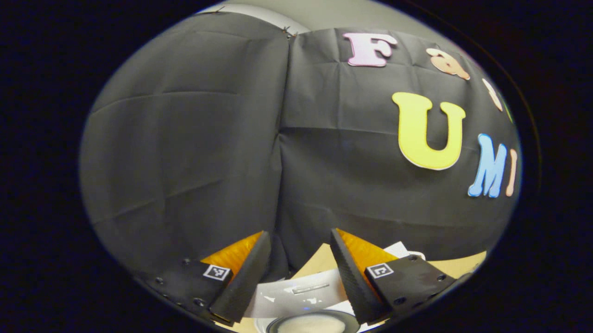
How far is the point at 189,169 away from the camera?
0.440 m

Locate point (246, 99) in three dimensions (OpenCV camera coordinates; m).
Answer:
(-0.219, -0.335, 0.535)

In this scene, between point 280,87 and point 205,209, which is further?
point 280,87

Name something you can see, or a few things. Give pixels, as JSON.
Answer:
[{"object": "white rice cooker lid", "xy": [301, 293]}]

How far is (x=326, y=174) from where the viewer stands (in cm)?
66.2

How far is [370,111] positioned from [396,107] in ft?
0.395

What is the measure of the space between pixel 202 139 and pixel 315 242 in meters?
0.828

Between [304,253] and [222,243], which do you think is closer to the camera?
[222,243]

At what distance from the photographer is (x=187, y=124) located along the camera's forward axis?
1.296 ft

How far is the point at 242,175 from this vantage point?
60.8 cm

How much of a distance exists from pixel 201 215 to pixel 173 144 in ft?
1.122

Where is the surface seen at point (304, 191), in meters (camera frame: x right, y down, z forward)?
(0.031, 0.126, 0.718)

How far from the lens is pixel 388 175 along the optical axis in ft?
1.754

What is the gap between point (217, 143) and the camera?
505 mm

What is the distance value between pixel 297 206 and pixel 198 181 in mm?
510

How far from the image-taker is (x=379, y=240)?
0.589 m

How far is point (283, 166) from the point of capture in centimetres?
74.3

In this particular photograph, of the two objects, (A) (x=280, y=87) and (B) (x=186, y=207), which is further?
(A) (x=280, y=87)
